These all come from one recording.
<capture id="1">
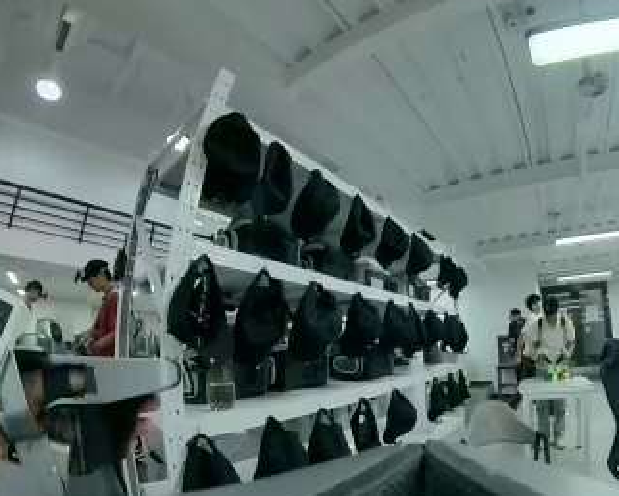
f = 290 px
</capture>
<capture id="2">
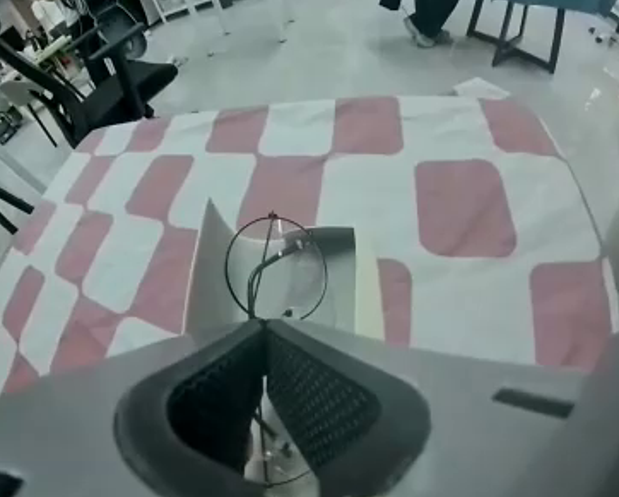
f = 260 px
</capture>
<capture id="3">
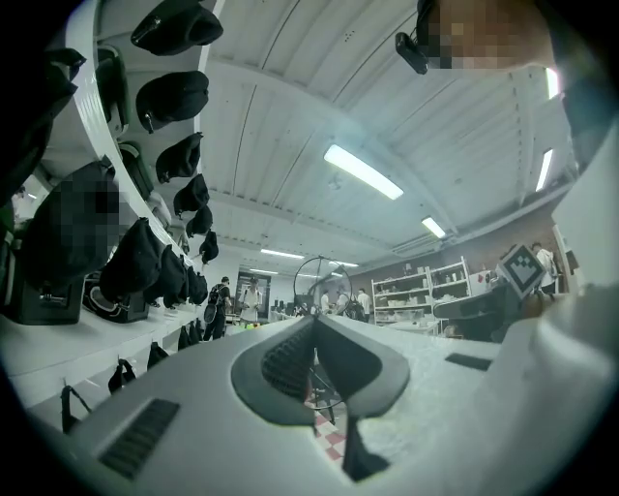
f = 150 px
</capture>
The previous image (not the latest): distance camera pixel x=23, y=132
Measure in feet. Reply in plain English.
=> About 6.4 ft from the camera.
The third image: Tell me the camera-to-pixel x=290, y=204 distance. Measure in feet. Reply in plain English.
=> Its depth is about 8.4 ft.
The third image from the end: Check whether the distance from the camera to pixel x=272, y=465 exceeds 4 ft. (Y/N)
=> N
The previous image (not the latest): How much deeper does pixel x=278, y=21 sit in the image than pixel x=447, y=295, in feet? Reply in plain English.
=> Something like 4.5 ft.
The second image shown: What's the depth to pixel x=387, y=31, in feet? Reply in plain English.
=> It's 5.0 ft away.
